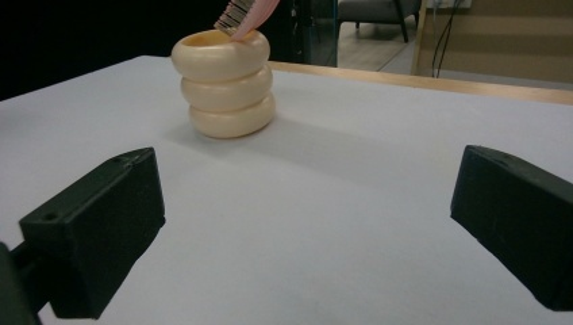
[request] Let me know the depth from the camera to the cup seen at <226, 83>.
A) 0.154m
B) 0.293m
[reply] B
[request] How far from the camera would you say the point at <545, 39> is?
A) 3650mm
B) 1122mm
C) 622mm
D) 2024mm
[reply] B
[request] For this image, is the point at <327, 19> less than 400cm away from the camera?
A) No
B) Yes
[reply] B
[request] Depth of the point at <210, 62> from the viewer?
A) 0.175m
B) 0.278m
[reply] B
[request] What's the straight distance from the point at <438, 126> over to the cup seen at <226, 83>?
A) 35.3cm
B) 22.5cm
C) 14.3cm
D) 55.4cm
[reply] B
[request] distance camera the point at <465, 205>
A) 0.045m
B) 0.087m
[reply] B
